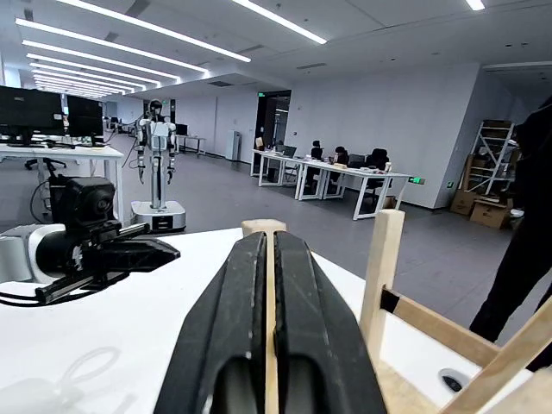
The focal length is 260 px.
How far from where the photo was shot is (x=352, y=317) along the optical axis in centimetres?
6.0

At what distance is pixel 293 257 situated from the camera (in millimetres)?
73

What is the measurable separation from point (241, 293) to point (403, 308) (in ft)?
0.762

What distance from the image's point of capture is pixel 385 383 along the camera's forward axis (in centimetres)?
34.1

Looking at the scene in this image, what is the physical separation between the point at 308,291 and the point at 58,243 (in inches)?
11.27

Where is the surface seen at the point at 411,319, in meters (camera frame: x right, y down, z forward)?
(0.128, 0.088, 0.242)

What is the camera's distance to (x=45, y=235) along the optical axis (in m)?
0.259

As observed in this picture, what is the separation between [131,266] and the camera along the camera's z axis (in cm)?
25.8

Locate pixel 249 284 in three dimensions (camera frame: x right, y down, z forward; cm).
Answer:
(-0.6, 1.5, 6.6)

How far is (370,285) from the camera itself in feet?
0.860

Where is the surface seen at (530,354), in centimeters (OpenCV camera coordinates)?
(17.2, 8.7, 17.1)

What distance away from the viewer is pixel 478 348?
8.05 inches

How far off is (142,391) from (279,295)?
34.9 cm

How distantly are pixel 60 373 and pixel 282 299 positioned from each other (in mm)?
407

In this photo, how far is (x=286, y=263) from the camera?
7.0 cm

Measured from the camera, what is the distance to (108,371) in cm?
33.3

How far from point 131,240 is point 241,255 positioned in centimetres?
23.7

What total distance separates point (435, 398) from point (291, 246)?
41.3 centimetres
